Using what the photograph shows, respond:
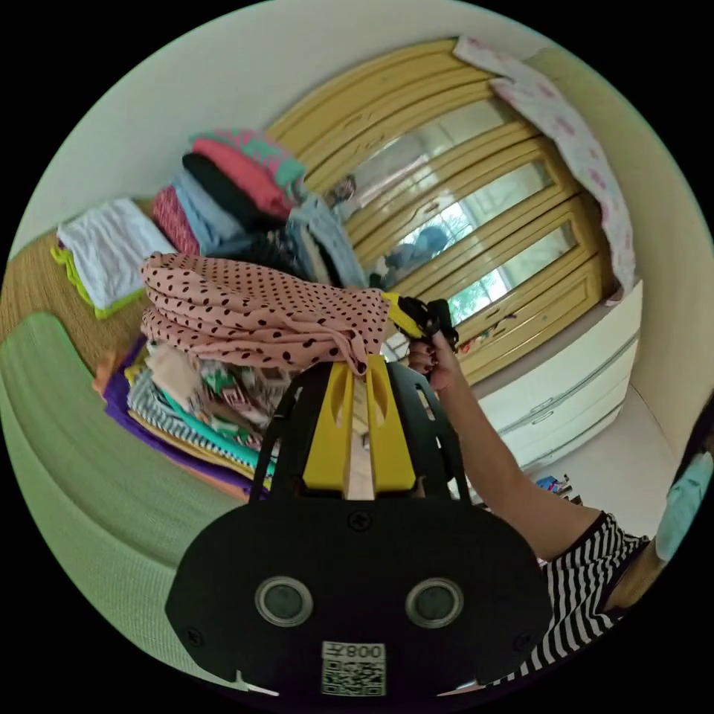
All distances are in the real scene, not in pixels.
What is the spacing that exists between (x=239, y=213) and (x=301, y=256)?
285 millimetres

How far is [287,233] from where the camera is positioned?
21.38 inches

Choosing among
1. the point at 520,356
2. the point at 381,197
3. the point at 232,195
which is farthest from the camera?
the point at 520,356

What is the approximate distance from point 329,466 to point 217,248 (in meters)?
0.76

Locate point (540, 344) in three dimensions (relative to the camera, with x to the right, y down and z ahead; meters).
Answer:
(1.176, -0.126, 1.071)

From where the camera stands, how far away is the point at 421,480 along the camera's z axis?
0.06 m

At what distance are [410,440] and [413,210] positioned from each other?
1.05 m

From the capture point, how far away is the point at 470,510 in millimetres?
47

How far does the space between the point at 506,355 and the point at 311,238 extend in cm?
129.1

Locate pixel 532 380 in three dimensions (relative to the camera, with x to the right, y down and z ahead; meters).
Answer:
(1.149, 0.109, 1.126)

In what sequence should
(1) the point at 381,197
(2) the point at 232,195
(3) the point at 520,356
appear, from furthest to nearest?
(3) the point at 520,356
(1) the point at 381,197
(2) the point at 232,195

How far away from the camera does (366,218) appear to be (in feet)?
2.77

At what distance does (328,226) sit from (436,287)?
2.260 feet

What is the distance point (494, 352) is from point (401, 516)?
1.40 meters

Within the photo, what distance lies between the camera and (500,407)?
4.255 ft

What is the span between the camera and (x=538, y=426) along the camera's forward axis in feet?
4.34

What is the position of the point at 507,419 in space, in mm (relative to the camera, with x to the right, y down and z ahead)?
(1126, 426, 1345)

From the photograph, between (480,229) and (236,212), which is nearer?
(236,212)

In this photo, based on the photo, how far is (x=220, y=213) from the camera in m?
0.50

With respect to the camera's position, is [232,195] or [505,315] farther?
[505,315]

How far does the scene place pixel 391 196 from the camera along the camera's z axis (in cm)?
77.1

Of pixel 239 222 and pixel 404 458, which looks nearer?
pixel 404 458

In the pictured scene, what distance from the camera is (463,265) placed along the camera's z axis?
3.029ft
